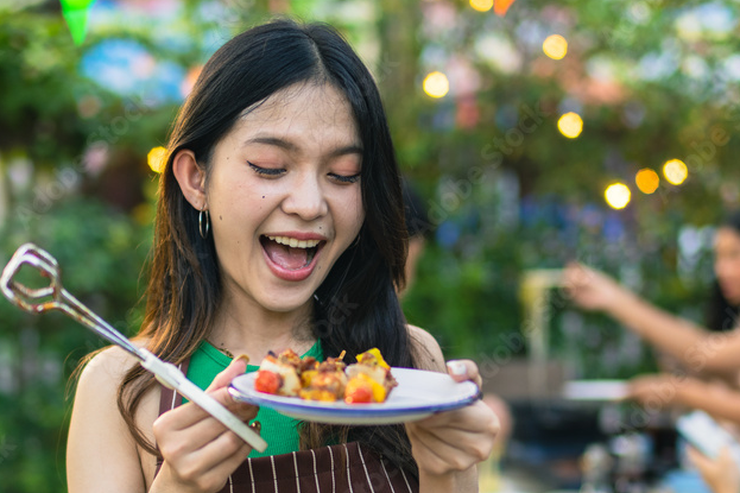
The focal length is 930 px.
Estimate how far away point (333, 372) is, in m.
1.185
